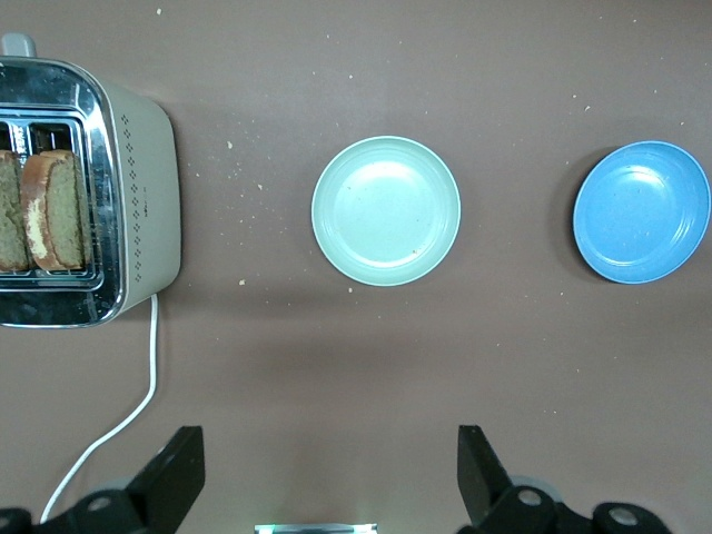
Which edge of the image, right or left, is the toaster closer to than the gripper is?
left
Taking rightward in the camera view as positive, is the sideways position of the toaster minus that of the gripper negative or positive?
negative
